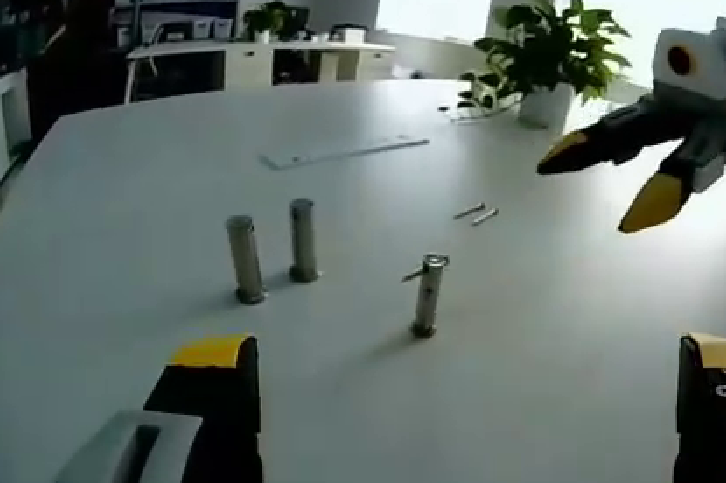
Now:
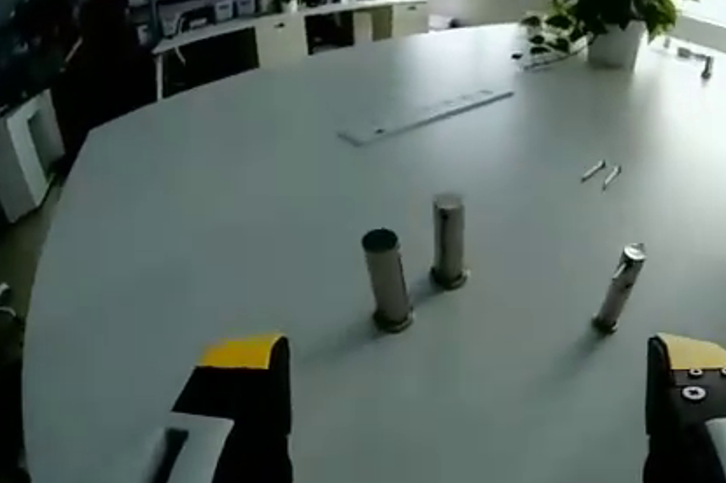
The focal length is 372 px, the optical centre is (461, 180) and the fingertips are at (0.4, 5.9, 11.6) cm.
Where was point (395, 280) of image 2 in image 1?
[250, 259]
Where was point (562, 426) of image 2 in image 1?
[356, 400]
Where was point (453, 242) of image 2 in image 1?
[304, 240]
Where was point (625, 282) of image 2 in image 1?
[426, 288]
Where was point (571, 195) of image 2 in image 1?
[440, 227]
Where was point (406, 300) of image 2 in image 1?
[259, 278]
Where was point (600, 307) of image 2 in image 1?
[415, 313]
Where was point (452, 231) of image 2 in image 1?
[303, 231]
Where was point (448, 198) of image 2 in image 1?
[301, 201]
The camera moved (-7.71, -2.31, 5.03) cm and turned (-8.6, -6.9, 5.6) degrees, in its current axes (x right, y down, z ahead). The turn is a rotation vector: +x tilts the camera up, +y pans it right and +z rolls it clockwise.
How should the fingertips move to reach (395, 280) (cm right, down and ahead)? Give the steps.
Match in image 1: (250, 259)
Lens distortion: too large to triangulate
Depth: about 19.3 cm
Right of the camera: about -3.6 cm
Down from the camera: about 5.4 cm
Offset = (right, down, depth) - fingertips = (-3.6, 5.4, 19.3) - (0.4, 5.9, 11.6) = (-4.0, -0.5, 7.7) cm
Between the fingers? no
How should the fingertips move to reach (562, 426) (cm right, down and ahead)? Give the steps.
Match in image 1: (356, 400)
Lens distortion: too large to triangulate
Depth: about 15.5 cm
Right of the camera: about 5.2 cm
Down from the camera: about 12.6 cm
Offset = (right, down, depth) - fingertips = (5.2, 12.6, 15.5) - (0.4, 5.9, 11.6) = (4.8, 6.7, 3.9) cm
Between the fingers? no
